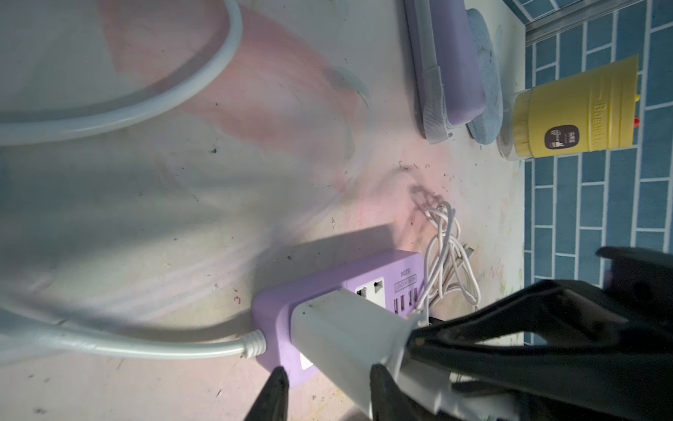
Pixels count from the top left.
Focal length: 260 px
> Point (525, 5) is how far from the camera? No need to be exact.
Roughly 19 inches.
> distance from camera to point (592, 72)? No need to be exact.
Roughly 15 inches.
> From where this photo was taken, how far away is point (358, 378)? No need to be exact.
Roughly 4 inches.
